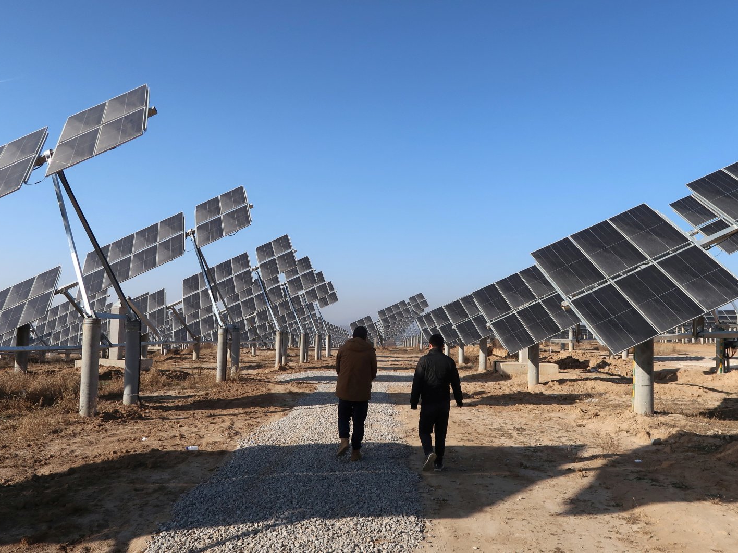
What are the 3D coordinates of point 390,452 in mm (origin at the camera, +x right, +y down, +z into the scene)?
(347, 2796, 8579)

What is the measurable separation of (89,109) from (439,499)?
1333cm

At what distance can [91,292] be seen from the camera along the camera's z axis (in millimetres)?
19760

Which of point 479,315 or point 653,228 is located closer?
point 653,228

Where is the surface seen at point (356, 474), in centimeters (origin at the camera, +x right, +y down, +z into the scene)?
(-16, 262, 713)

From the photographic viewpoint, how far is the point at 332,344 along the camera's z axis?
225 feet

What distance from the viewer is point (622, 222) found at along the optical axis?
14.0 meters

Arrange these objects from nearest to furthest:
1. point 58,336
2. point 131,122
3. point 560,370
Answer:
point 131,122 → point 560,370 → point 58,336

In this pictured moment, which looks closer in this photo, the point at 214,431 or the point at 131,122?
the point at 214,431

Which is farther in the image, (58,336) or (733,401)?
(58,336)

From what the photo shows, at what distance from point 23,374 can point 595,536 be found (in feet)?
61.8

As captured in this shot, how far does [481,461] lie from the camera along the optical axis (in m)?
8.09

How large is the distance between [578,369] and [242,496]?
2281 cm

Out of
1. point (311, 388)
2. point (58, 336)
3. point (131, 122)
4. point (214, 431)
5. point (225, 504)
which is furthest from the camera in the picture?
point (58, 336)

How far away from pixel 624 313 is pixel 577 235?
392 cm

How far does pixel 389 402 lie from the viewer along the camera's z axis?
15.3 m

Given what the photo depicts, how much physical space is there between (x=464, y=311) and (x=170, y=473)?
81.8 ft

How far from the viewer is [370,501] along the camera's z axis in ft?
19.7

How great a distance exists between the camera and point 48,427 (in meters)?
10.4

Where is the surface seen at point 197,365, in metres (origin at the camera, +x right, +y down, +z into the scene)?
(-9.67, 5.07, 30.90)

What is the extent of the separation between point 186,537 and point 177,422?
7198 millimetres

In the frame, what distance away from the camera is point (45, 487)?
652 cm

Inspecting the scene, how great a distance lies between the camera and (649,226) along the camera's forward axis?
13199 mm
